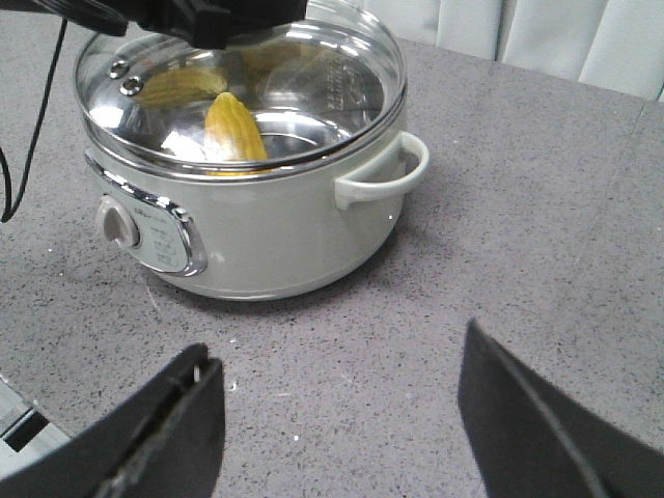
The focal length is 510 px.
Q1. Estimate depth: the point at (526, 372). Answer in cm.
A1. The camera is 9.4 centimetres from the point at (526, 372).

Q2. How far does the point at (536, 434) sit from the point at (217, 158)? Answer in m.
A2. Looks like 0.347 metres.

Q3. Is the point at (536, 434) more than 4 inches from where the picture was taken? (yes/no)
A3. No.

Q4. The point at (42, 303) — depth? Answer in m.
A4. About 0.412 metres from the camera.

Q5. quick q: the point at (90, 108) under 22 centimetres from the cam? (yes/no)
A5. No.

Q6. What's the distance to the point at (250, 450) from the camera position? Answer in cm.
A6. Depth: 32.4 centimetres.

